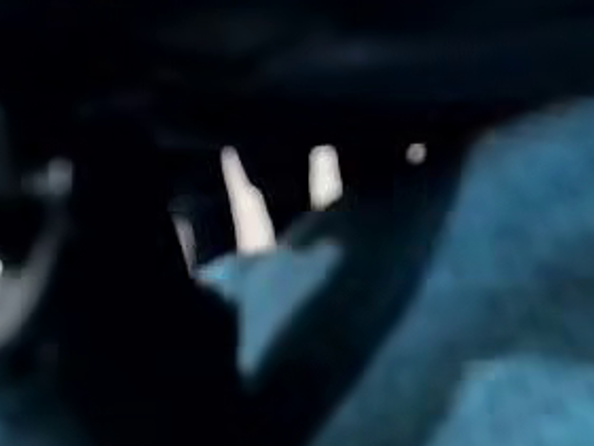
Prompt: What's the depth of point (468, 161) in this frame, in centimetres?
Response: Around 7.2 cm

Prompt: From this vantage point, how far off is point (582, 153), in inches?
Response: Around 2.7 in

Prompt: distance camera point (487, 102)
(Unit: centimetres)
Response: Around 6.2 cm

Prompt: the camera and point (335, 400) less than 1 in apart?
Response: No

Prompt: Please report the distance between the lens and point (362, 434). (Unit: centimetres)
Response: Around 6.0 cm

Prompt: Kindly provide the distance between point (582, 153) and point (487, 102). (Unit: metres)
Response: Around 0.014 m

